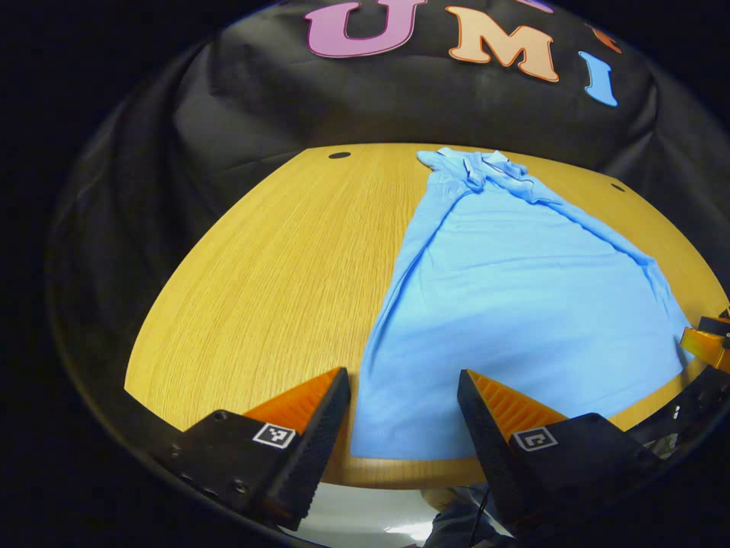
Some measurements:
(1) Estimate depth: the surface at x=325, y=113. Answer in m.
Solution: 0.511 m
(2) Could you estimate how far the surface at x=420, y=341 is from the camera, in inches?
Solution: 6.2 in
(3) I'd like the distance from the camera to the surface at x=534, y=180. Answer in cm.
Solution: 30.2 cm
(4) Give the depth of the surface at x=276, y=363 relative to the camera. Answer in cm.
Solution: 15.9 cm
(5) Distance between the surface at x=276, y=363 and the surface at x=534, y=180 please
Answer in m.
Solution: 0.449 m
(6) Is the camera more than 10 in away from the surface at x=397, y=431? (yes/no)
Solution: No
